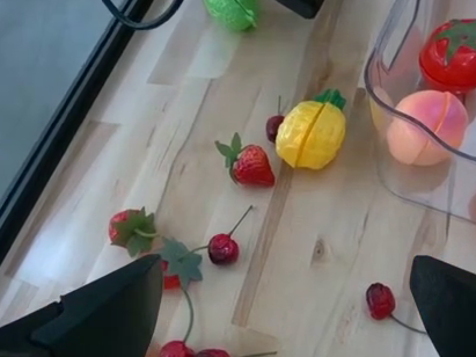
Imagine someone sliding the red fruit located at [175, 354] over to the yellow fruit located at [312, 131]. Right or left, in the image?
Answer: Right.
If the red fruit located at [175, 354] had to go to where the strawberry located at [247, 161] is, what would the move be in the camera's left/right, up/down and forward/back directions? Give it in centimeters.
Answer: Right 4.7 cm / up 13.4 cm / forward 4.3 cm.
Would 8 cm of travel straight ahead put the fingertips further forward than the yellow fruit located at [312, 131]? Answer yes or no.
Answer: No.
